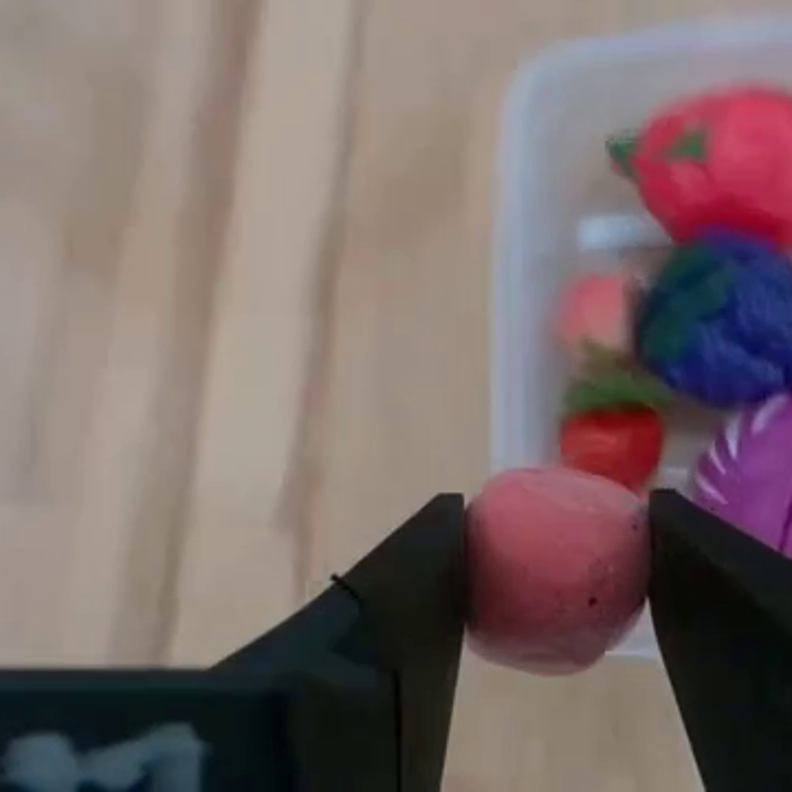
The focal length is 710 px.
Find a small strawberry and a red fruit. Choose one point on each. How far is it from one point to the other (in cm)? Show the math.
Small strawberry: at (612, 436), depth ≈ 20.0 cm
Red fruit: at (753, 163), depth ≈ 19.5 cm
Offset in the image plane ≈ 8.4 cm
Depth offset = 20.0 − 19.5 = 0.5 cm
Straight-line distance = √(offset in the image plane² + depth offset²) = √(8.4² + 0.5²) = 8.4 cm
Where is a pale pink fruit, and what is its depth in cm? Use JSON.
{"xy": [553, 566], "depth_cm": 9.4}
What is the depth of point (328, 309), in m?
0.261
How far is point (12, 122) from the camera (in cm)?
31.4
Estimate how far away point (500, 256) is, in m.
0.200
